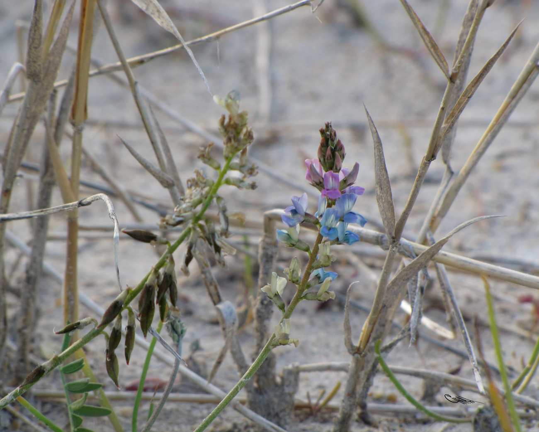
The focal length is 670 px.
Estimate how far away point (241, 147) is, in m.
0.153
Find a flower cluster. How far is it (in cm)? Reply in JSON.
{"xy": [323, 219], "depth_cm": 15.8}
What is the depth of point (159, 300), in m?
0.157
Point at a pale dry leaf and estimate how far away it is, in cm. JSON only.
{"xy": [382, 183], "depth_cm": 17.1}
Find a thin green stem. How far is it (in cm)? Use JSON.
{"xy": [144, 378], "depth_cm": 19.3}
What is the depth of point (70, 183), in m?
0.216
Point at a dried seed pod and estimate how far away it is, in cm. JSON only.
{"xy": [147, 302], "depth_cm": 15.6}
